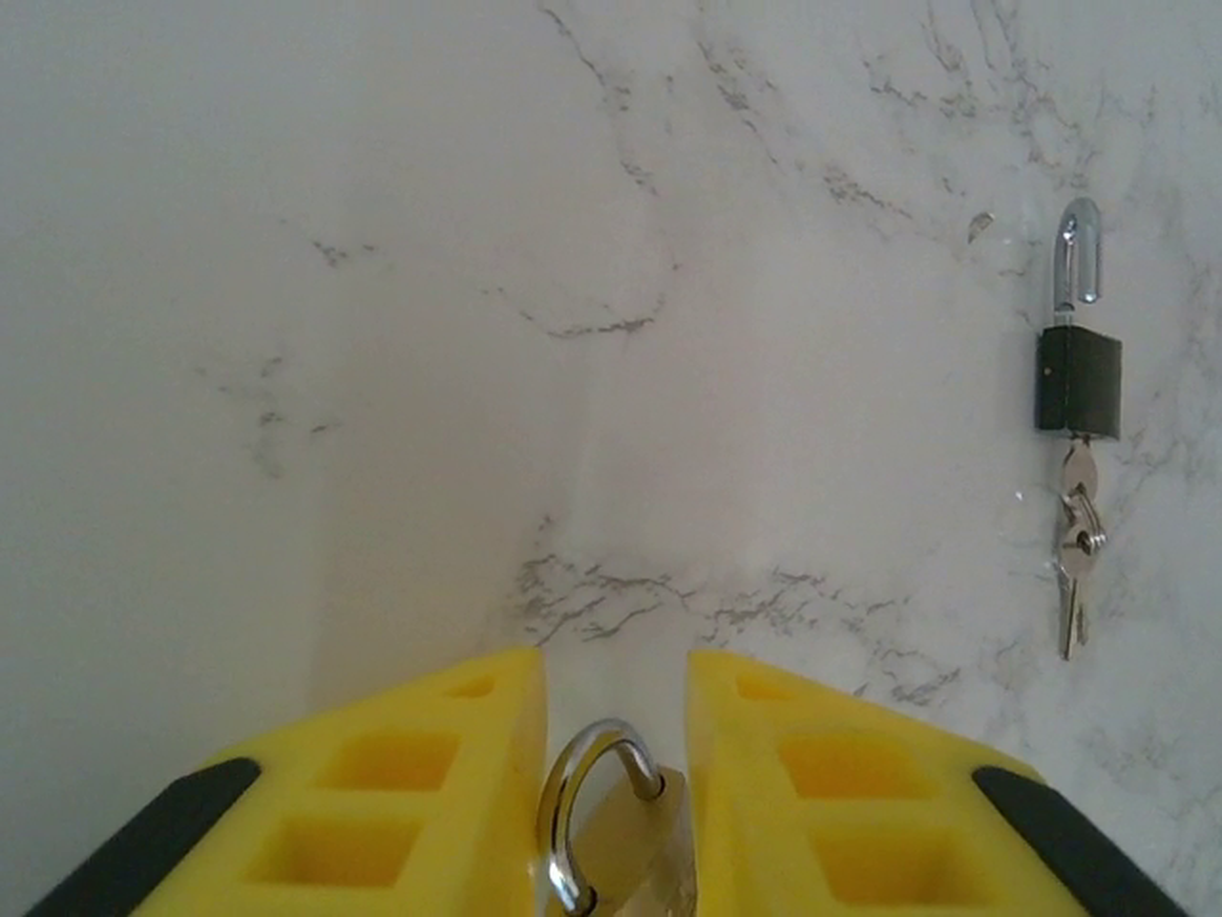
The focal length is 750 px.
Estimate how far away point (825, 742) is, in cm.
7.0
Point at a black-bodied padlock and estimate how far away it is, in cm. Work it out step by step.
Location: (1075, 358)
Edge pixels: (1077, 436), (1084, 199)
Apparent span = sqrt((1084 - 1077)**2 + (436 - 199)**2) = 237 px
Actual span ~ 6.0 cm
Depth = focal length * actual span / apparent span = 750 * 6.0 / 237 = 19.0 cm
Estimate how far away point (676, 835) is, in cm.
10.0
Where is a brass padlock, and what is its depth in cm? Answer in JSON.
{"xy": [634, 851], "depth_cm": 9.6}
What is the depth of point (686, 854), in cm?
10.1
